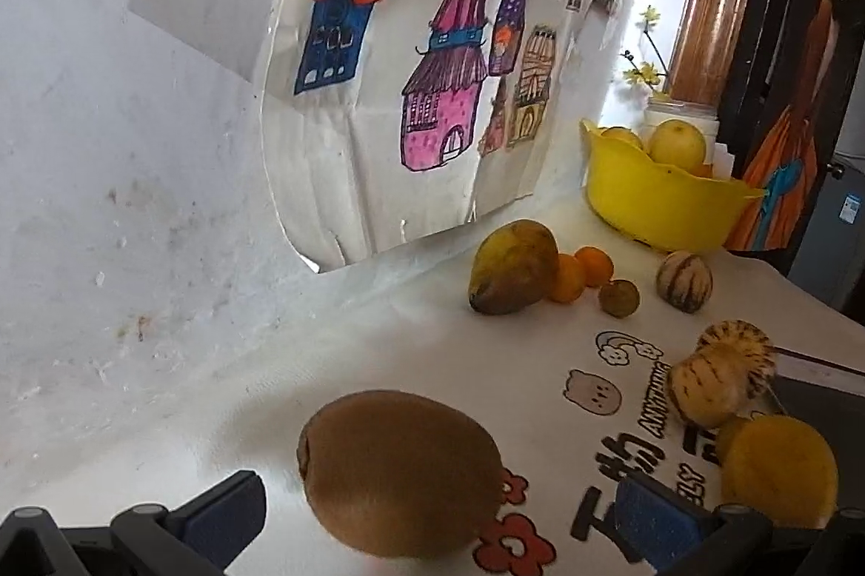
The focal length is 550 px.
If this photo were cut into a left photo and a right photo, which one, left or right, would the yellow bowl at 667,209 mostly fit into?

Right

Looking at this photo's reflection in a mirror, which side of the picture is the yellow bowl at 667,209 on, right or left?

Left

